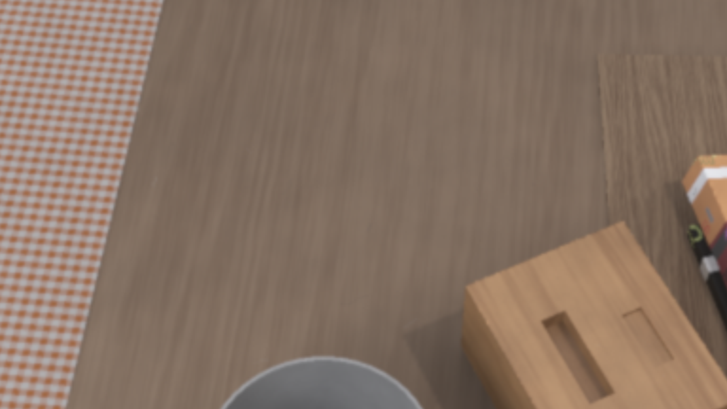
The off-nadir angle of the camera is 33°.
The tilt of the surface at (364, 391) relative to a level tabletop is 88°.
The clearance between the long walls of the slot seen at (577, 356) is 1.5 centimetres.
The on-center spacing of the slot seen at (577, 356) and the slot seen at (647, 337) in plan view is 4.0 centimetres.
